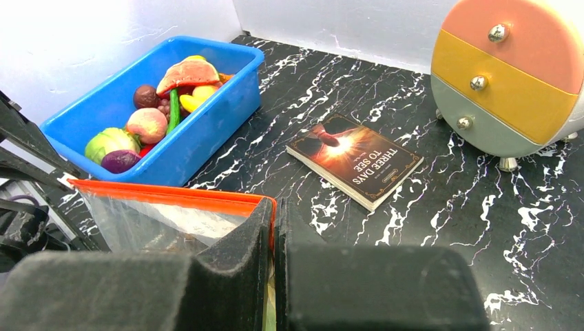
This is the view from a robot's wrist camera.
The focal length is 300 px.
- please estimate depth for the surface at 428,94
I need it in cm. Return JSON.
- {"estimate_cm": 63.5}
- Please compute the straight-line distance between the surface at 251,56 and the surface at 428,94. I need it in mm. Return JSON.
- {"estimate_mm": 384}
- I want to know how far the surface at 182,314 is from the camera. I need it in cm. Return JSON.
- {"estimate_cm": 3.5}
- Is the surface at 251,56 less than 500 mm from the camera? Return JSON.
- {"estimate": false}
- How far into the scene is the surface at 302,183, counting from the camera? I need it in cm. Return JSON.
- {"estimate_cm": 53.7}
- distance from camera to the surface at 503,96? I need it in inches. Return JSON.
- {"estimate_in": 16.2}
